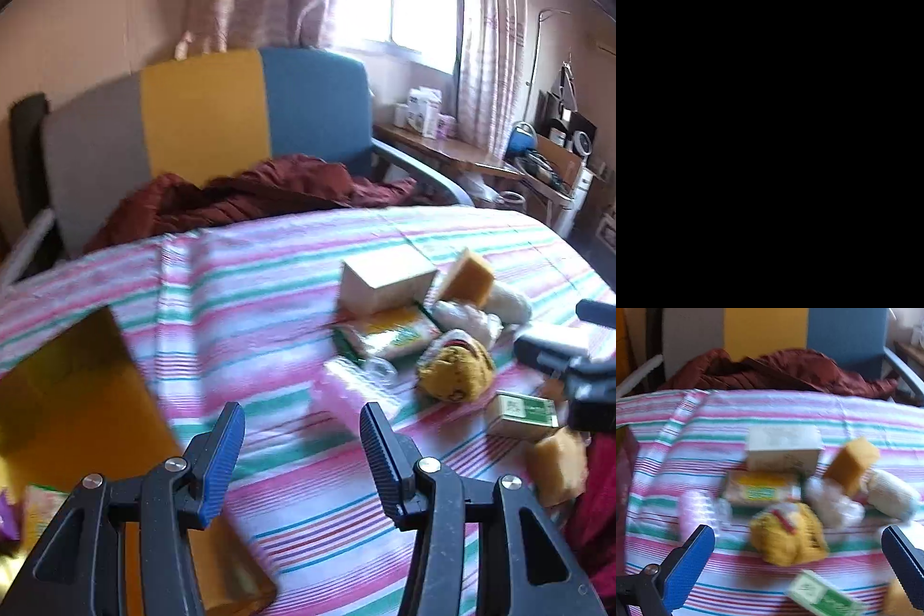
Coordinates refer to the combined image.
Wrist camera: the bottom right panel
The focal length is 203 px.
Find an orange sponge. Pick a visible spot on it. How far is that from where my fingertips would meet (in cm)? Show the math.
Where the fingertips would meet: pixel (799, 523), depth ~ 12.9 cm
Orange sponge: pixel (851, 460), depth ~ 21.7 cm
Ahead = object depth - fingertip depth = 21.7 - 12.9 = 8.8 cm
Right of the fingertips ~ 5.8 cm
Down from the fingertips ~ -4.3 cm
Total distance = sqrt(ahead**2 + right**2 + down**2) = sqrt(8.8**2 + 5.8**2 + (-4.3)**2) = 11.4 cm
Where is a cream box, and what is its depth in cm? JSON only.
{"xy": [782, 447], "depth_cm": 24.6}
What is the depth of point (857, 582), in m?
0.189
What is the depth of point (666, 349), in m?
0.762
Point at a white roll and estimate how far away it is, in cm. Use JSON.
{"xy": [892, 496], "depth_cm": 22.4}
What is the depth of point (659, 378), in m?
0.860
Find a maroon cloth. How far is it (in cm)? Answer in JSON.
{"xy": [772, 375], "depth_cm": 49.1}
